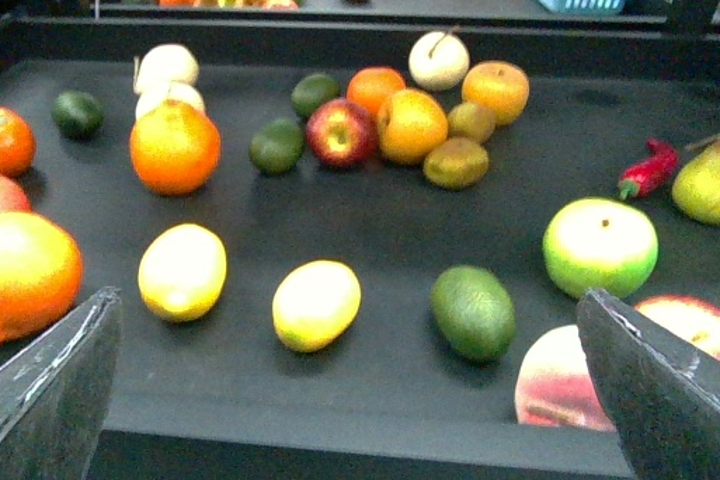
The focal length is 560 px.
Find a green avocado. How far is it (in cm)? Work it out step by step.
Pixel: (475, 312)
Opposite edges: (442, 274), (506, 351)
Apparent size = sqrt((506 - 442)**2 + (351 - 274)**2) = 100 px
Actual size ~ 7.3 cm
Distance from the camera = focal length * actual size / apparent size = 560 * 7.3 / 100 = 40.9 cm
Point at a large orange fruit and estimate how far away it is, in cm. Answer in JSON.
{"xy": [9, 274], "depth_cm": 39.6}
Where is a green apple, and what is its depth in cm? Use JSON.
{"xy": [600, 244], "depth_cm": 44.4}
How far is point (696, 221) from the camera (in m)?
0.57
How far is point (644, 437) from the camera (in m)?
0.08
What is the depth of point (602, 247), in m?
0.44
